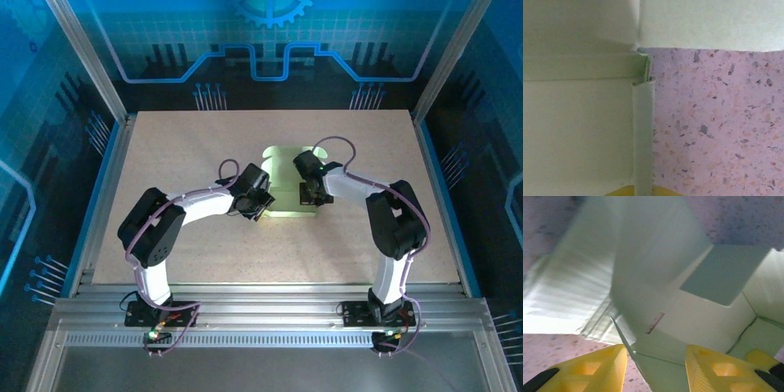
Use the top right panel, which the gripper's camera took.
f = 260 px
**Compute the depth of the paper box @ [527, 127] in camera coordinates. (in cm) A rough figure will do. Format: JSON**
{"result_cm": 11}

**Tell me how far into the scene pixel [747, 135] sits, measured from the camera. (in cm) A rough figure will do. Format: JSON**
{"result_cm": 12}

**Range to pixel [568, 147]? (in cm) A rough figure will do. Format: JSON**
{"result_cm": 11}

